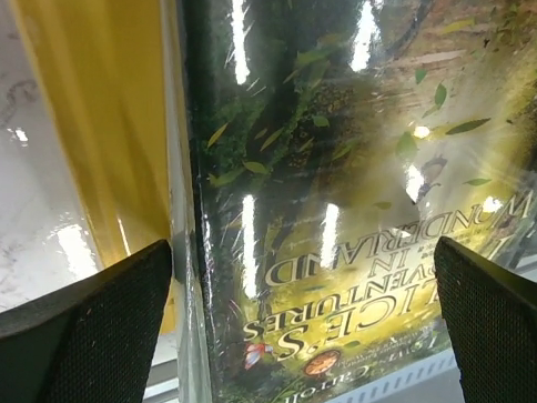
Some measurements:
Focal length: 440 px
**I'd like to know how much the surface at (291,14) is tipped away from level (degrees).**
2

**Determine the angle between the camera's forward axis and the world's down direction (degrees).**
42

